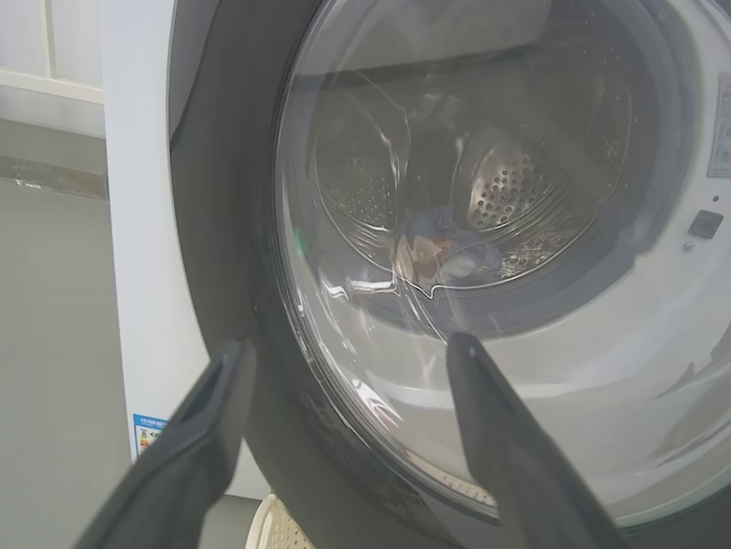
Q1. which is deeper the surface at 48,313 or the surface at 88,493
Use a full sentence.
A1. When the surface at 48,313 and the surface at 88,493 are compared by camera distance, the farther is the surface at 48,313.

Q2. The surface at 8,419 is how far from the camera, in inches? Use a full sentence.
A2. Looking through the camera, the surface at 8,419 is about 24.8 inches away.

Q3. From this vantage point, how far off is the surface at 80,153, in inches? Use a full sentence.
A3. The surface at 80,153 lies at roughly 43.6 inches from the camera.

